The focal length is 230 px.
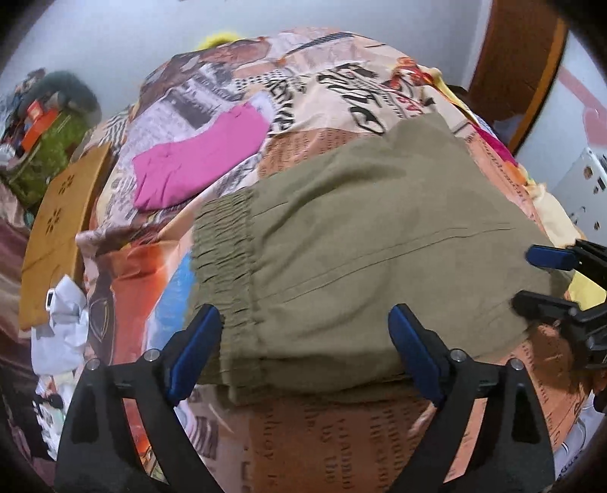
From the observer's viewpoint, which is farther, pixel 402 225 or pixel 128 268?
pixel 128 268

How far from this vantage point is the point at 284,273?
133mm

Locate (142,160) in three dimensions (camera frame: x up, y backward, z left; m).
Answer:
(0.163, -0.350, 0.312)

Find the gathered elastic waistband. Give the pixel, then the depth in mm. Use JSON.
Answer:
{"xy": [224, 247], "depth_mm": 159}

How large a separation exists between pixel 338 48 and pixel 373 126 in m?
0.371

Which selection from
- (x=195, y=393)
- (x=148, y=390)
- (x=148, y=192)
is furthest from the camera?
(x=148, y=192)

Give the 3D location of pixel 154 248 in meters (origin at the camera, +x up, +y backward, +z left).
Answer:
(-0.004, -0.255, 0.192)

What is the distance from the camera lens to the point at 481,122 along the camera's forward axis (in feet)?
1.231

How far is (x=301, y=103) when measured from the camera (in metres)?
0.323

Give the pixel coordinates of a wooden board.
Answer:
(57, 235)

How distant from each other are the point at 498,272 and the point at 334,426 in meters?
0.141

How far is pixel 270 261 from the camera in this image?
5.51 inches

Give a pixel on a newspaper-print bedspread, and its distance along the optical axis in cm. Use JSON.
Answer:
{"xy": [342, 87], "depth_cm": 33.2}

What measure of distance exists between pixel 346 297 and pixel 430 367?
59 mm

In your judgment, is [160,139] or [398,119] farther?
[160,139]

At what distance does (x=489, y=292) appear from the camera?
0.109 metres

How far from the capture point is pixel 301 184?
0.187 metres

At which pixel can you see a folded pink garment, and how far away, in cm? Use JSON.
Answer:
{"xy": [197, 159], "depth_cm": 33.3}

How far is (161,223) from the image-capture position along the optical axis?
0.266 metres

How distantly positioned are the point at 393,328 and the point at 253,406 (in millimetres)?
90

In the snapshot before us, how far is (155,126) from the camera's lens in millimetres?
391
